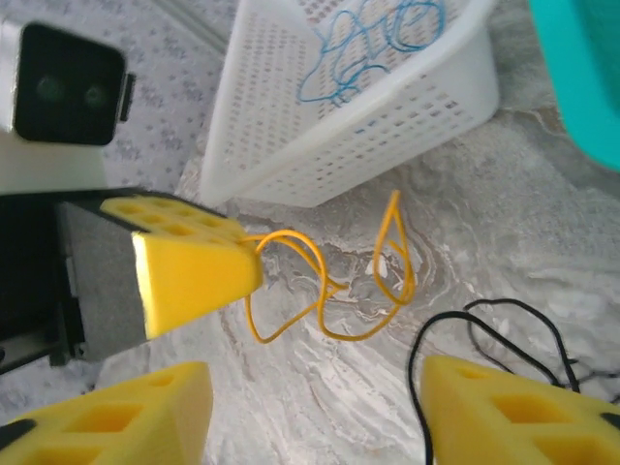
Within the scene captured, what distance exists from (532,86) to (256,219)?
0.31 meters

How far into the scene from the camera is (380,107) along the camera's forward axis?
0.664 feet

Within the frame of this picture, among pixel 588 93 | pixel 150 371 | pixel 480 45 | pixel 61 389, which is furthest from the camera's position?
pixel 61 389

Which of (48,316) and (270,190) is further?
(270,190)

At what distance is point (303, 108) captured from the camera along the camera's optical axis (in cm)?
43.9

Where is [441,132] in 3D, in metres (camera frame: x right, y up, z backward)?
(0.092, 0.071, -0.266)

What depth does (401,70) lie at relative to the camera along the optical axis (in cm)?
19.4

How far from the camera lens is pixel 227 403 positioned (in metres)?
0.37

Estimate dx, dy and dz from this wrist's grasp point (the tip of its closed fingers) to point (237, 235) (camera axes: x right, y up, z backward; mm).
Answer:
(-28, 34, -48)

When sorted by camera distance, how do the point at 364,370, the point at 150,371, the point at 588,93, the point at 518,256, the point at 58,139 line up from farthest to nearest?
the point at 150,371
the point at 364,370
the point at 518,256
the point at 58,139
the point at 588,93

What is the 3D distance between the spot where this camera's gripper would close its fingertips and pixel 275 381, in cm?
25.6

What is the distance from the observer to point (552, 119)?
236 millimetres

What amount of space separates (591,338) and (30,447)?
0.719 feet

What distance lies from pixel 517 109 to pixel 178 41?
71.7 centimetres

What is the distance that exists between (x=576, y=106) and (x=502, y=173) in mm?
131

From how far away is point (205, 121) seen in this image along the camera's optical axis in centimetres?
74.0

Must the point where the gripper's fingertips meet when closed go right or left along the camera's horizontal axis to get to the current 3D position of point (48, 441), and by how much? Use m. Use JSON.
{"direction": "left", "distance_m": 0.042}

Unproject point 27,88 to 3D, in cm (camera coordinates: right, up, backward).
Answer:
(-9.9, 5.0, -13.0)

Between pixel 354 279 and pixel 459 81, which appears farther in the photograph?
pixel 354 279

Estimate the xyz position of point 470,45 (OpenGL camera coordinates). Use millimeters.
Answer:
(81, 96, -191)

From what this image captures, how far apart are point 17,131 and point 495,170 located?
257mm

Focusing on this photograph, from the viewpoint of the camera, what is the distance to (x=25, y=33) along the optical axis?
0.12 meters

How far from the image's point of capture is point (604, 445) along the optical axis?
5.6cm

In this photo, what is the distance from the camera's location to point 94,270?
0.418ft

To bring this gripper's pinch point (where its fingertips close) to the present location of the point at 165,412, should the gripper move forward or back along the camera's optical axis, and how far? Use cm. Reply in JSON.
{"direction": "back", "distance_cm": 2.6}

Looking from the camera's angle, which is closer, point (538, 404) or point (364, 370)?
point (538, 404)

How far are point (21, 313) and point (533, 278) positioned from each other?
0.790 ft
